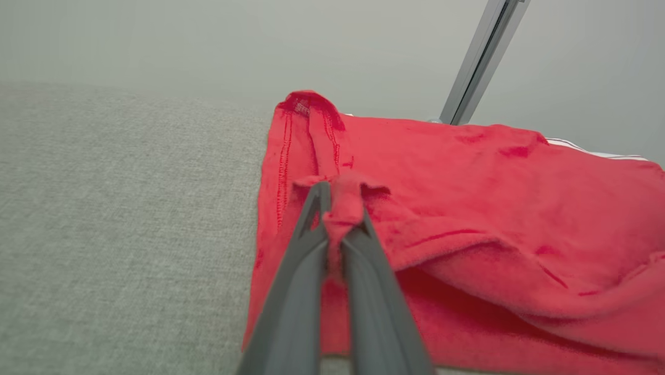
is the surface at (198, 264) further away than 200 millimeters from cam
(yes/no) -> No.
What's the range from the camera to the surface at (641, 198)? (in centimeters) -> 23.6 centimeters.
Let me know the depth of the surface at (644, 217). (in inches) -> 8.4 inches.
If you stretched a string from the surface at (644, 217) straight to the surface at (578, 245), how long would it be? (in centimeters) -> 9.2 centimeters.
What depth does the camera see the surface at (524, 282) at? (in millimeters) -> 124 millimeters.
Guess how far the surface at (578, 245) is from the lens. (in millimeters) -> 180 millimeters.
